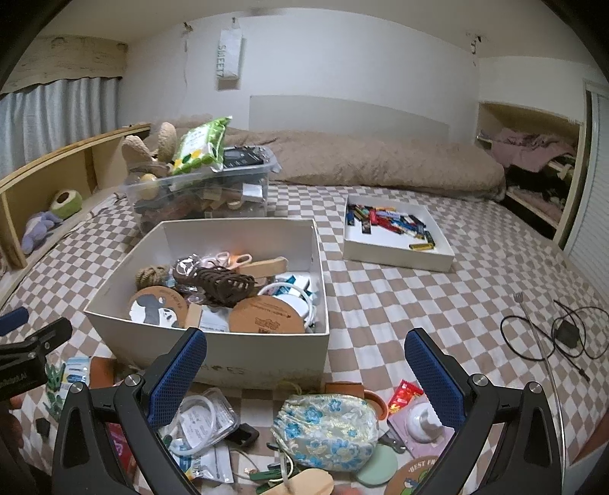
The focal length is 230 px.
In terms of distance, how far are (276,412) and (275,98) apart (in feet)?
4.169

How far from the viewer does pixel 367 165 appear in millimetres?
885

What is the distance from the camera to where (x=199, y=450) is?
0.533ft

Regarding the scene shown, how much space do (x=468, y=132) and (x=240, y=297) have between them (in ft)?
5.317

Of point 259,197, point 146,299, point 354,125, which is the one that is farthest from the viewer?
point 354,125

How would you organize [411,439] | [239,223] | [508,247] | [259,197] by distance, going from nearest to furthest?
[411,439]
[239,223]
[259,197]
[508,247]

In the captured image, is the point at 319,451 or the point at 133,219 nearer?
the point at 319,451

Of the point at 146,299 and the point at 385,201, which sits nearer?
the point at 146,299

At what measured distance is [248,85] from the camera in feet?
3.070

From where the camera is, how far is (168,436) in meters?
0.175

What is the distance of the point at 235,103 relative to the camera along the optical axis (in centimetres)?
98.8

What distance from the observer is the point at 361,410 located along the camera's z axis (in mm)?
201

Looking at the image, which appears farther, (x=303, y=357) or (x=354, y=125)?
(x=354, y=125)

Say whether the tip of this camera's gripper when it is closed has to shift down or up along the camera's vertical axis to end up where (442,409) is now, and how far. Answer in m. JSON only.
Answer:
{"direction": "down", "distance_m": 0.019}

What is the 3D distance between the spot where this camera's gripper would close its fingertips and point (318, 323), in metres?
0.160

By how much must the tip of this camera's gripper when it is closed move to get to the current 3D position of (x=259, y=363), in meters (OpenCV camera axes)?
(-0.050, 0.067, 0.092)

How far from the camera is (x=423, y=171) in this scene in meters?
0.876

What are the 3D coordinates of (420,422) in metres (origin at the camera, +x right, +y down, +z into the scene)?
(0.127, 0.179, 0.194)

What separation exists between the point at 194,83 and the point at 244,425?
143.0cm

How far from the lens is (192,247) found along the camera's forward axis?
0.429 metres

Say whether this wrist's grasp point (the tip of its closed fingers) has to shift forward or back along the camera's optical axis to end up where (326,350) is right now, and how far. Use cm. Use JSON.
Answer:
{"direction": "forward", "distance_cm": 8.4}

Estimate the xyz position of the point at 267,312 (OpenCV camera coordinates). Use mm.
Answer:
(-50, 64, 292)

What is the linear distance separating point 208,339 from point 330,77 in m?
1.276

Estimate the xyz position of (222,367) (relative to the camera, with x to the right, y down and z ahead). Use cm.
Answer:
(-9.2, 11.6, 22.7)

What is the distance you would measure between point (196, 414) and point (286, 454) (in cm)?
11.3

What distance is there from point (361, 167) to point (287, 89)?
597 mm

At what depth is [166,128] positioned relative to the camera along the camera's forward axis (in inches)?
15.37
